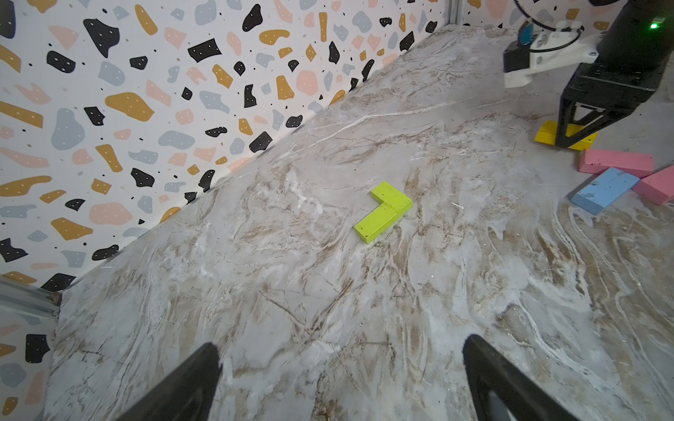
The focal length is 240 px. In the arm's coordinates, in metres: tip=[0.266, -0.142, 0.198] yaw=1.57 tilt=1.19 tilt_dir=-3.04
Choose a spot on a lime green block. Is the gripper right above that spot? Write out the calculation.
Lime green block: pixel (394, 202)
Going straight down, the gripper lands at: (379, 399)
Offset right in the image ≈ 0.053 m
Offset up in the image ≈ 0.220 m
Image right, in the arm's axes = (cos(yaw), sin(yaw)) = (cos(1.57), sin(1.57)) = (0.001, 1.000)
Image up, in the arm's axes = (-sin(yaw), cos(yaw)) = (-1.000, 0.001)
Move = offset right × image right + offset up × image up = 0.053 × (0.001, 1.000) + 0.220 × (-1.000, 0.001) = (-0.220, 0.053) m
New position = tip + move = (0.266, -0.142) + (-0.220, 0.053) = (0.046, -0.089) m
Length of the move = √((-0.220)² + 0.053²) = 0.226 m
Lined up (within 0.02 m)? 0.226 ≥ 0.02, so no
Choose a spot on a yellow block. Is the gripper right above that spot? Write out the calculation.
Yellow block: pixel (546, 135)
Going straight down, the gripper lands at: (379, 399)
Offset right in the image ≈ 0.287 m
Offset up in the image ≈ 0.292 m
Image right, in the arm's axes = (cos(yaw), sin(yaw)) = (cos(1.57), sin(1.57)) = (0.001, 1.000)
Image up, in the arm's axes = (-sin(yaw), cos(yaw)) = (-1.000, 0.001)
Move = offset right × image right + offset up × image up = 0.287 × (0.001, 1.000) + 0.292 × (-1.000, 0.001) = (-0.292, 0.287) m
New position = tip + move = (0.266, -0.142) + (-0.292, 0.287) = (-0.026, 0.145) m
Length of the move = √((-0.292)² + 0.287²) = 0.409 m
Lined up (within 0.02 m)? 0.409 ≥ 0.02, so no
